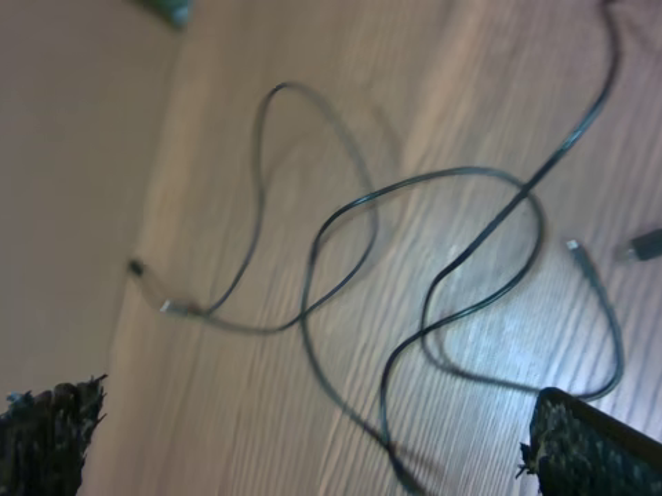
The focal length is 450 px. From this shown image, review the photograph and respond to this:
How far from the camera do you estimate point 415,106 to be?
0.424 metres

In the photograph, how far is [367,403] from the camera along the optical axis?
16.89 inches

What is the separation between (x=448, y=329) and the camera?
39.5cm

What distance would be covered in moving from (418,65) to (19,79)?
0.421m

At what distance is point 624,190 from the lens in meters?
0.336

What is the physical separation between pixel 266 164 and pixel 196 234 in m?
0.136

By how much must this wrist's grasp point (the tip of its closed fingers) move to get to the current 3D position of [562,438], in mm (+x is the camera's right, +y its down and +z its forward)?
(47, 2, -8)

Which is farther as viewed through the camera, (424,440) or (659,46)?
(424,440)

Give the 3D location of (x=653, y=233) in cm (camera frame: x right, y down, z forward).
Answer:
(23.1, -1.0, 32.6)

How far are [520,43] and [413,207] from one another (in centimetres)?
16.4

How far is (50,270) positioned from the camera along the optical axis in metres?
0.544

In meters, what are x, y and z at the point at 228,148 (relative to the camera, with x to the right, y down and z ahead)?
(-0.126, -0.123, 0.545)

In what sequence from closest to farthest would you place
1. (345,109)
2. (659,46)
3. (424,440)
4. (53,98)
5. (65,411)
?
(65,411), (659,46), (424,440), (345,109), (53,98)

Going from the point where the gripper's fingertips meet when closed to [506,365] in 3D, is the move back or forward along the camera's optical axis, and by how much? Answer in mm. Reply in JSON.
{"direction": "forward", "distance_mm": 274}

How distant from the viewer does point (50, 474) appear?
8.0 centimetres

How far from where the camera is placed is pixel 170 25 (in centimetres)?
59.5

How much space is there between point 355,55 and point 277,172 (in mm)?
148

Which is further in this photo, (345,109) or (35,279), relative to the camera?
(35,279)

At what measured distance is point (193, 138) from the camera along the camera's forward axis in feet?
1.898

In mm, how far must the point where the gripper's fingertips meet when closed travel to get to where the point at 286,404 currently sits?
406

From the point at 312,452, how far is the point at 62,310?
37.3 centimetres

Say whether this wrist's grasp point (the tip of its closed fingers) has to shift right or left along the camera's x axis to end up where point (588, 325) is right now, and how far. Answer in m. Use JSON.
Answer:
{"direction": "right", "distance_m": 0.197}

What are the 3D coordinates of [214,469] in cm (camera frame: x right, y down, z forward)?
(-13.8, 26.1, 52.2)

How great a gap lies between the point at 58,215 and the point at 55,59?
0.181 metres

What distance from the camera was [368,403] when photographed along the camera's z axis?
428 mm

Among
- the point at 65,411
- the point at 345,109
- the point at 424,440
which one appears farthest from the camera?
the point at 345,109

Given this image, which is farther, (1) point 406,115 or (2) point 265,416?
(2) point 265,416
